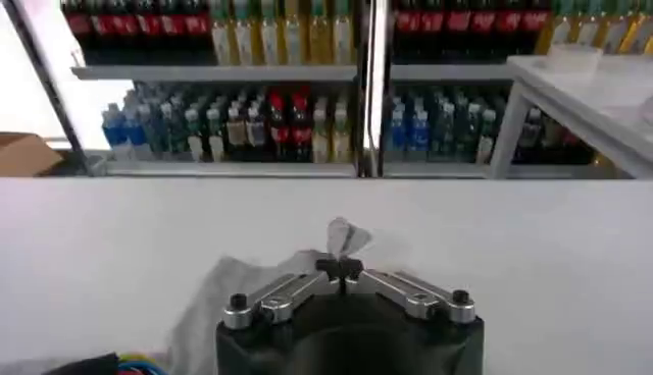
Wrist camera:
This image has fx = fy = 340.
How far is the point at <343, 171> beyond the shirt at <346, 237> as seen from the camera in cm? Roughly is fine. 87cm.
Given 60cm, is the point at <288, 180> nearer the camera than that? yes
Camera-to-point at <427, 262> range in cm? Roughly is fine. Maybe 27cm.
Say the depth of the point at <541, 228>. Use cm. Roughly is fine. I'd say 30cm.
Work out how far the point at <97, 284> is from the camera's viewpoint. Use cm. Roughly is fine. Approximately 25cm.
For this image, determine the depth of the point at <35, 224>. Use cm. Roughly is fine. 31cm from the camera.
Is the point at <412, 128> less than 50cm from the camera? no
